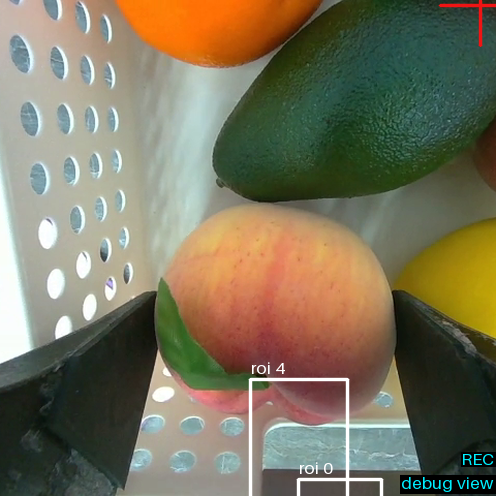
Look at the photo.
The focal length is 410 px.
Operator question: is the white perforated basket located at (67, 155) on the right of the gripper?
No.
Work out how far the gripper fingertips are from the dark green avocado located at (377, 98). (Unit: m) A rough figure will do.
0.08m.
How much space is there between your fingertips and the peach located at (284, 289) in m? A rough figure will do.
0.04m.
